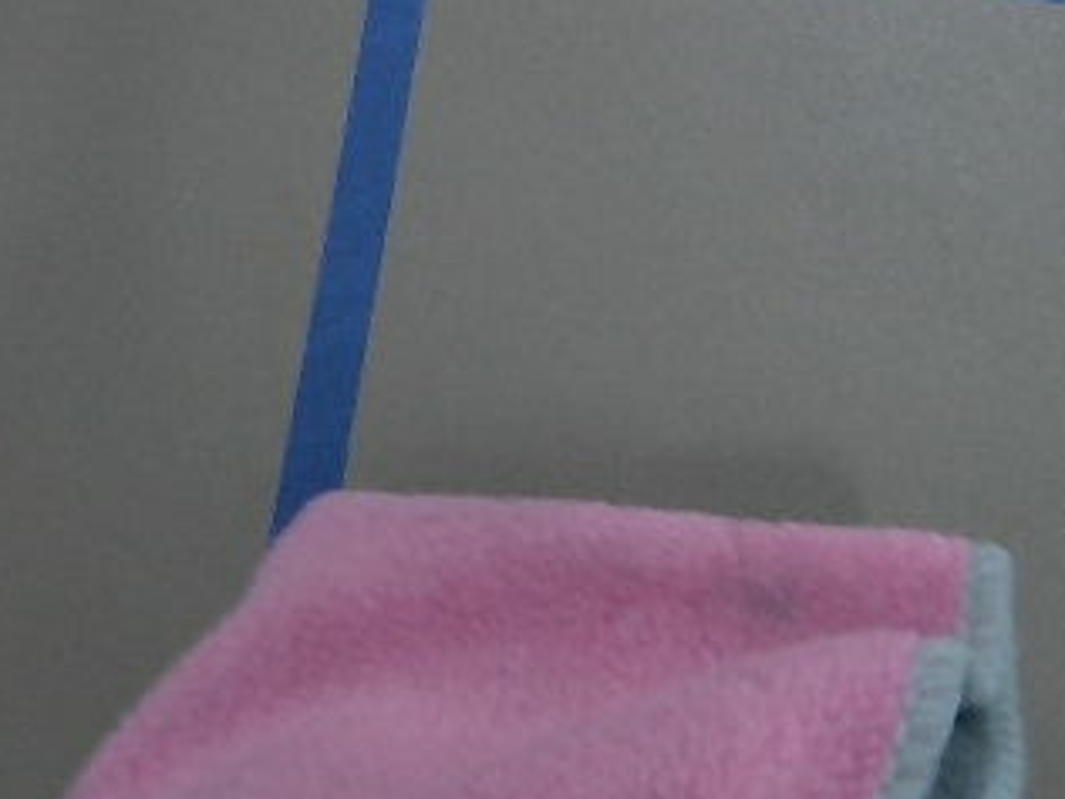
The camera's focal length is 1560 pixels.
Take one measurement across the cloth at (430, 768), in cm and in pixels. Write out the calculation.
True size ≈ 12.2 cm
Opposite edges: (89, 768), (1019, 768)
Size in the image = 1019 − 89 = 930 px
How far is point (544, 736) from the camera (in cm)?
17.2
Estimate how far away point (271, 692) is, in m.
0.184
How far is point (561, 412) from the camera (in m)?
0.253
